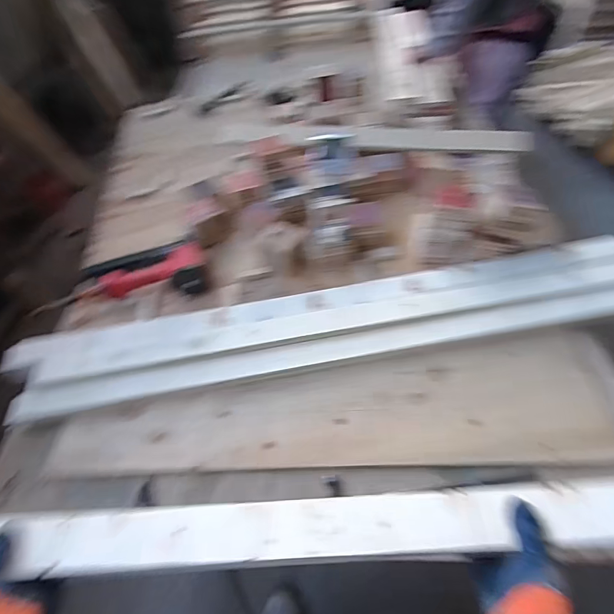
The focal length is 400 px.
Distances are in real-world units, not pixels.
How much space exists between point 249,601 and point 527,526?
902 mm

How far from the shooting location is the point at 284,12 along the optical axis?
1933mm

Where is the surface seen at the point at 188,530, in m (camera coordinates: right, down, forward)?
(-0.131, 0.248, 0.438)

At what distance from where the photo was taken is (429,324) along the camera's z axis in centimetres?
84.6

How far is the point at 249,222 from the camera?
3.199 ft

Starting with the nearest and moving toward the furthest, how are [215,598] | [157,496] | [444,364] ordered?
[157,496] → [444,364] → [215,598]

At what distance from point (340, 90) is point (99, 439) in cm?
125.7

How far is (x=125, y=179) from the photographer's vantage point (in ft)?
4.230

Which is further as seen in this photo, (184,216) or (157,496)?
(184,216)

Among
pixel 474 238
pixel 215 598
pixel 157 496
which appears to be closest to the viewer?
pixel 157 496

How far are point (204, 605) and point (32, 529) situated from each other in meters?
0.782

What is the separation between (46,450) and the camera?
713 millimetres

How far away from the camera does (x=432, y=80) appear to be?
4.557ft

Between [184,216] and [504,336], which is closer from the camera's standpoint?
[504,336]

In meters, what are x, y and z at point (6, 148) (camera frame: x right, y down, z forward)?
(-1.115, -0.589, 1.468)

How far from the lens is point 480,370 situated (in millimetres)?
752

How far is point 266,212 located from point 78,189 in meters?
1.290

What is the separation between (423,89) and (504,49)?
352 mm

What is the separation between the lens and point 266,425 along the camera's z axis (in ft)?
2.482

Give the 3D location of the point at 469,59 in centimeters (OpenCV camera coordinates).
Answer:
(57.9, -88.4, 141.2)

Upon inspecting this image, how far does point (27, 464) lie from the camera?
0.697 metres

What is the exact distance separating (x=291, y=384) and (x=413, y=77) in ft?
3.734

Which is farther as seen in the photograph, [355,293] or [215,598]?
[215,598]
